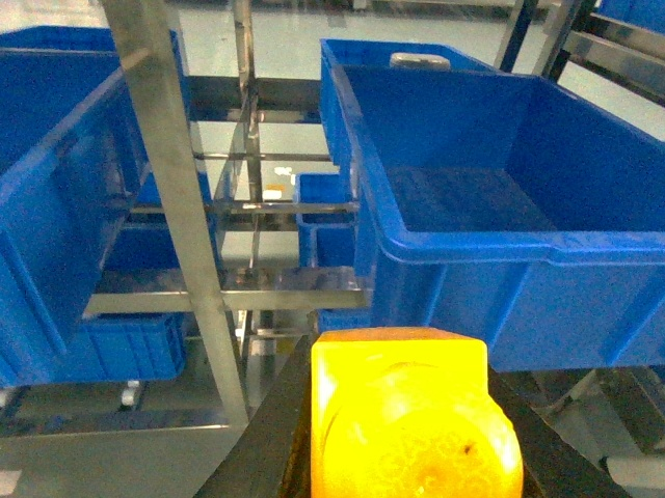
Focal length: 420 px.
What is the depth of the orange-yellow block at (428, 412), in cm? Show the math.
Actual size ~ 3.0 cm
Opposite edges: (311, 412), (504, 412)
Size in the image = 504 - 311 = 193 px
Distance from the camera = focal length * actual size / size in the image = 420 * 3.0 / 193 = 6.5 cm
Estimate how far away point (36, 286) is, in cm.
33.3
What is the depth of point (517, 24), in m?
0.940
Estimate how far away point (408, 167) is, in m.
0.768
